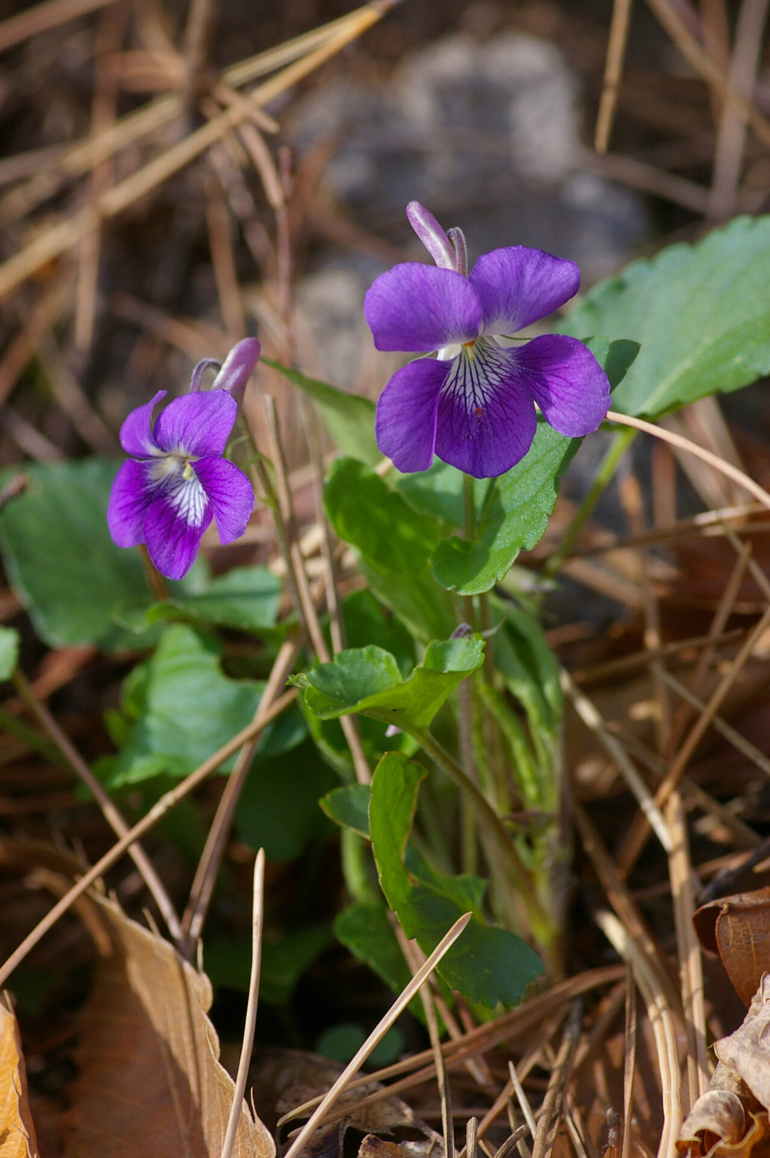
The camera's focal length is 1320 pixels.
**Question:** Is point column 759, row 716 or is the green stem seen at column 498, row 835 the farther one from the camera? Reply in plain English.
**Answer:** Depth comparison of point column 759, row 716 and the green stem seen at column 498, row 835: the farther is point column 759, row 716.

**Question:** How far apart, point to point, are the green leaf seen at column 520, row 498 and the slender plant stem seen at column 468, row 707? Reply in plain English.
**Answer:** The straight-line distance between the green leaf seen at column 520, row 498 and the slender plant stem seen at column 468, row 707 is 0.8 in.

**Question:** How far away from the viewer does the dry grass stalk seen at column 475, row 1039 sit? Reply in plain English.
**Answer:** From the look of it, the dry grass stalk seen at column 475, row 1039 is 4.6 in from the camera.

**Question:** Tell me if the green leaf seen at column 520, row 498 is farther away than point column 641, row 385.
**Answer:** no

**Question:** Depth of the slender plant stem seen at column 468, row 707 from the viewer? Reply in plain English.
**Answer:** The distance from the camera to the slender plant stem seen at column 468, row 707 is 4.6 in.

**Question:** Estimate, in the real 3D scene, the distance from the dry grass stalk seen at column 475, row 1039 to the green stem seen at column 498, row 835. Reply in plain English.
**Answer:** As the crow flies, the dry grass stalk seen at column 475, row 1039 to the green stem seen at column 498, row 835 is 0.7 in.

